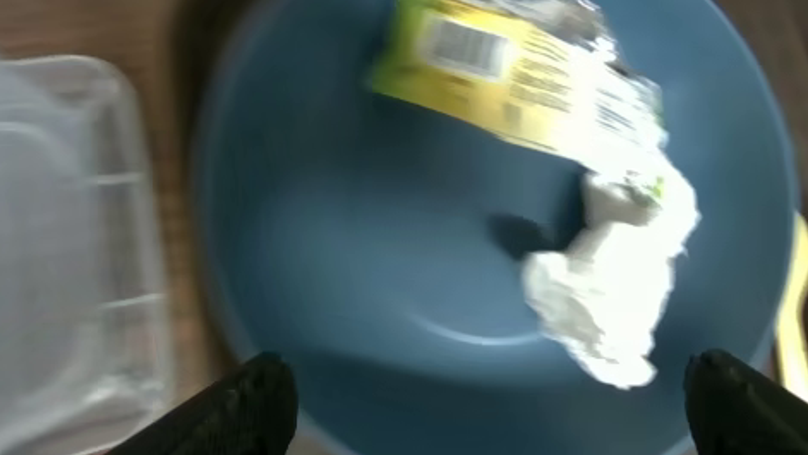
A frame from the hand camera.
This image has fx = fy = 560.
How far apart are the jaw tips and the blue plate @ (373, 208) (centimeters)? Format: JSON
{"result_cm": 13.2}

